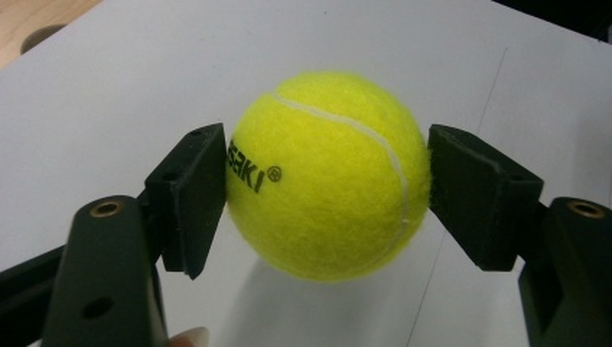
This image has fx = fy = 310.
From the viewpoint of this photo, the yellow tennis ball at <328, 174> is 6.6 centimetres away.
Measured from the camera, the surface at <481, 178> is 6.5 centimetres away.
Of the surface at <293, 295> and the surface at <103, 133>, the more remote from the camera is the surface at <103, 133>.
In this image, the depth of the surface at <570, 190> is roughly 20.8 centimetres.
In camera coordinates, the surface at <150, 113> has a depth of 20.0 centimetres.
